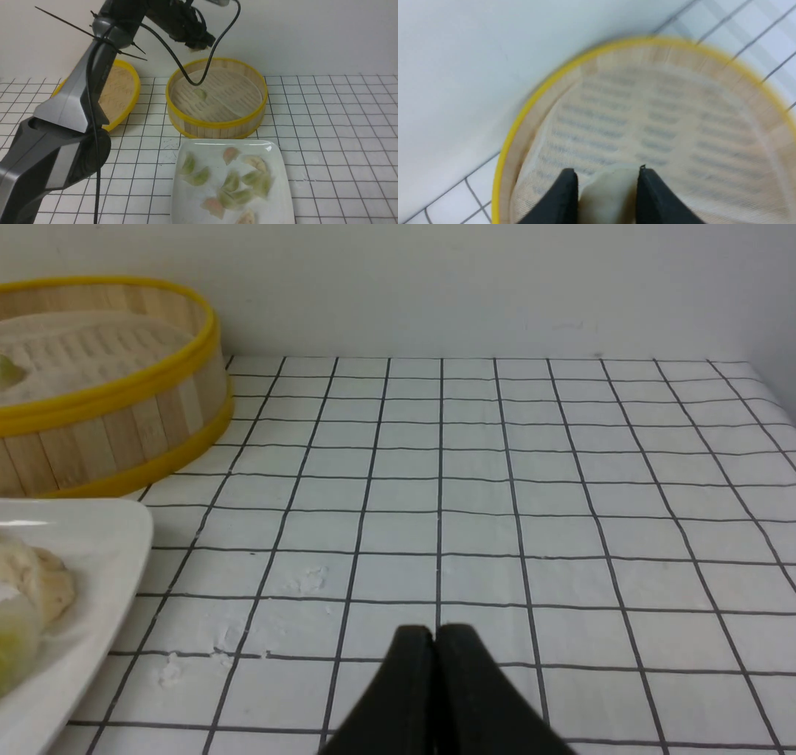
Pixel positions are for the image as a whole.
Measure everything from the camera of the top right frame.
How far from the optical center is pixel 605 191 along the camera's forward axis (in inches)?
4.26

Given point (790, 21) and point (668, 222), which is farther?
point (790, 21)

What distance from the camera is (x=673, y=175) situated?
25.5 cm

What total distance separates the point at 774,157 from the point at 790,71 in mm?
144

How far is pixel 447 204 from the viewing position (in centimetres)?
29.7

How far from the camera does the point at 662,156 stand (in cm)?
26.0

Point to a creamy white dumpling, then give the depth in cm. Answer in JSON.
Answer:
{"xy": [608, 196], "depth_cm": 10.7}

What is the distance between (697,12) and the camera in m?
0.37

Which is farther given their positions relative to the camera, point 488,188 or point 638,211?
point 488,188

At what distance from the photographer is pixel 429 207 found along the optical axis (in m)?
0.30

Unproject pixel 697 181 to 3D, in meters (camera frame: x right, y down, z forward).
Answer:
(0.085, 0.058, 0.254)

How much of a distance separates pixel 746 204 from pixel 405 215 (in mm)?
299

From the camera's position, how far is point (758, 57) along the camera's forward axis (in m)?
0.35

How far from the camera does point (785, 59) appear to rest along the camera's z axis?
352 millimetres

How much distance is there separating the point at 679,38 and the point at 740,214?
0.677 ft

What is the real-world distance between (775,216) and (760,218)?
1.2cm

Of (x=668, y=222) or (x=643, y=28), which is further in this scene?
(x=643, y=28)

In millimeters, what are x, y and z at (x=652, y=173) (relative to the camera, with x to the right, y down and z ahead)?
(20, 22, 109)
